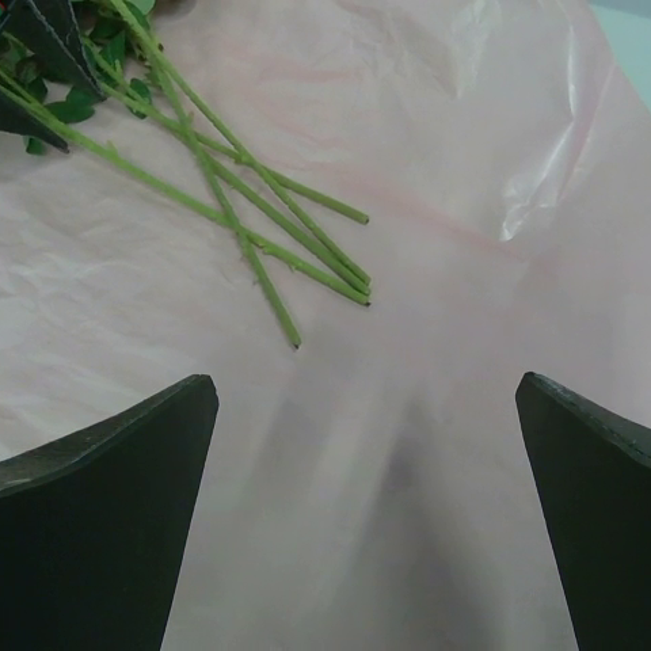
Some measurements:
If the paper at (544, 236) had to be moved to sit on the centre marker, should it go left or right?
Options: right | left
left
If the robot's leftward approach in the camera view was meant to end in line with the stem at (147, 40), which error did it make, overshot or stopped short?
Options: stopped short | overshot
stopped short
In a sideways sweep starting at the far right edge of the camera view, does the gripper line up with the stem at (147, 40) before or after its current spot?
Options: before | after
after
